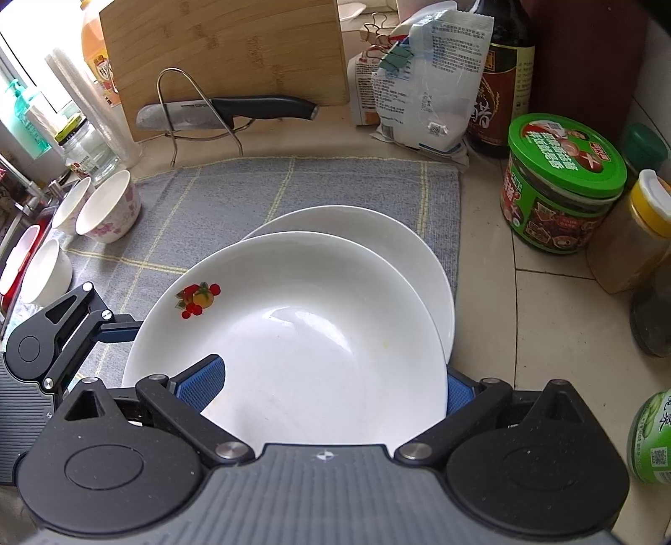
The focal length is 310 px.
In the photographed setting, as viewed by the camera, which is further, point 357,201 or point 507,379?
point 357,201

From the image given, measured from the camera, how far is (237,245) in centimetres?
16.8

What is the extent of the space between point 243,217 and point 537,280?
28.2 centimetres

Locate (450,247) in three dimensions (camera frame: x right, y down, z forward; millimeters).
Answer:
(100, -32, 235)

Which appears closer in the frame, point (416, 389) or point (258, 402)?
point (416, 389)

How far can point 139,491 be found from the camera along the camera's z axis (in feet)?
0.13

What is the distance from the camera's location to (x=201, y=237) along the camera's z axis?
1.038 ft

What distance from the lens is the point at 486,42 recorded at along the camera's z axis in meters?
0.16

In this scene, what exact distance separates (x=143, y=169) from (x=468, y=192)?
0.50 meters

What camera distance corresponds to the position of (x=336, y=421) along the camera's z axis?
0.438 ft

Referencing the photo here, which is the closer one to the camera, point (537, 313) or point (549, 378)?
point (549, 378)

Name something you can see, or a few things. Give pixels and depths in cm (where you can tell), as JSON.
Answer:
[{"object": "cutting board", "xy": [222, 55], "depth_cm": 27.2}, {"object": "wire rack", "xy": [215, 116]}]

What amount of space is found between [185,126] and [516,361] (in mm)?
455

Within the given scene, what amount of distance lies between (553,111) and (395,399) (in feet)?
0.94

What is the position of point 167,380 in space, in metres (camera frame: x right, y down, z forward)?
(-0.055, 0.032, 0.095)

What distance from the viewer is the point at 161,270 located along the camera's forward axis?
0.31 metres

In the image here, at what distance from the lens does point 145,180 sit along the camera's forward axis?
421 millimetres

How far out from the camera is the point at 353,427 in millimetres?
129
